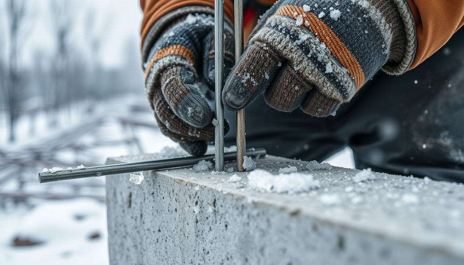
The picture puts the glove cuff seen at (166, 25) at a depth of 52.6 cm.
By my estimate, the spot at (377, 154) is 60.9 cm from the camera.
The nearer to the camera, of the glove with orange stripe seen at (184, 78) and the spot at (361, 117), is the glove with orange stripe seen at (184, 78).
